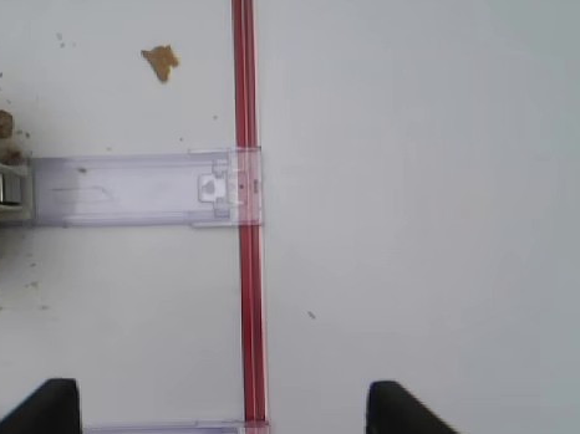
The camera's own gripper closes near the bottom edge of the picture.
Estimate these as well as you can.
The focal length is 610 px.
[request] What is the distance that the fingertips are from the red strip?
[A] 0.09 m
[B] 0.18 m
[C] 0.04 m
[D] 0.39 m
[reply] B
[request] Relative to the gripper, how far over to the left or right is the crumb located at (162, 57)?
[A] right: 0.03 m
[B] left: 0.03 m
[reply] B
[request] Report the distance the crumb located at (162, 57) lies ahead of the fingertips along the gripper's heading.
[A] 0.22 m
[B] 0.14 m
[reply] A
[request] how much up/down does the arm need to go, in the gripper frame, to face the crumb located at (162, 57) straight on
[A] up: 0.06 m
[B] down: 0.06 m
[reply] A
